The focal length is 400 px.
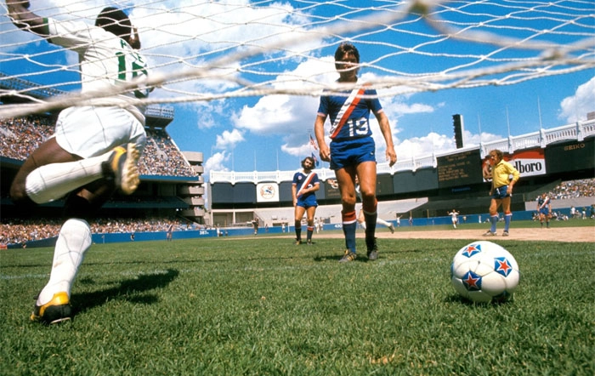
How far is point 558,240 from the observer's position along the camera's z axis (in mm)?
6980

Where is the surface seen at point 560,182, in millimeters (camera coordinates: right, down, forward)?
(24760, -520, 37562)

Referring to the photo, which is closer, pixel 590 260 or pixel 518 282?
pixel 518 282

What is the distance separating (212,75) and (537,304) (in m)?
2.14

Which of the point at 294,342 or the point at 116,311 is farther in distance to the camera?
the point at 116,311

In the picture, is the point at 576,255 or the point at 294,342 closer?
the point at 294,342

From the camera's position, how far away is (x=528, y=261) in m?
4.00

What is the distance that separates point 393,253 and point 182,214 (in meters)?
48.8

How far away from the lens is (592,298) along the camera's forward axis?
236 centimetres

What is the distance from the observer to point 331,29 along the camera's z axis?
2598 millimetres

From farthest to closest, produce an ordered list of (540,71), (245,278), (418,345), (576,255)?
1. (576,255)
2. (245,278)
3. (540,71)
4. (418,345)

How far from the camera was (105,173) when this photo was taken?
241cm

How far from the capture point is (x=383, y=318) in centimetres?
207

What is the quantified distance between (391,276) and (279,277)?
0.99 metres

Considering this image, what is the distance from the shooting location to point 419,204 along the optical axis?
49.0m

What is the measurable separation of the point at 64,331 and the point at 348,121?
11.6ft

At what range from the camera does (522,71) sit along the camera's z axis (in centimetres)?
213

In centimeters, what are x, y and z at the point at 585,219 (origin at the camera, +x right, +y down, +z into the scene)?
(1896, 204, 2630)

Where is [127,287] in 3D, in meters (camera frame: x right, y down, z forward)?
(-1.44, 0.84, 3.38)

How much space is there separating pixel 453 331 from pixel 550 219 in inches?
1202

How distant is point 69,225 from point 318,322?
5.43 feet

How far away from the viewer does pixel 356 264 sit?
4.32m

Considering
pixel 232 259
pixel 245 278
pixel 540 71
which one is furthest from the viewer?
pixel 232 259
